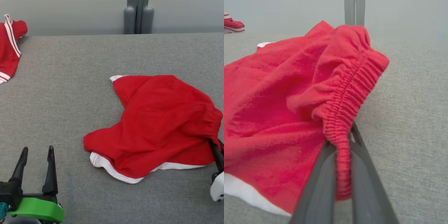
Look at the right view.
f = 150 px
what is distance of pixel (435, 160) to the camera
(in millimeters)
129 millimeters.
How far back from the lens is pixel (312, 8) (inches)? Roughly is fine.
That's 24 inches.
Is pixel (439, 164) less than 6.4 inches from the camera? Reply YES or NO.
YES.
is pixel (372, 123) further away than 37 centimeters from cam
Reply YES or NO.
NO.
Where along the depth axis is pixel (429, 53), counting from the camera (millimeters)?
Estimated at 252 millimeters.
